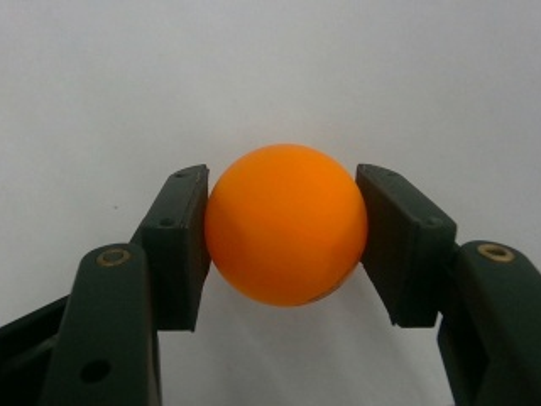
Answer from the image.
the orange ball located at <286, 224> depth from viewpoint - 8.7cm
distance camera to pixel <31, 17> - 14.2cm
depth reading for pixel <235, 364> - 13.2cm
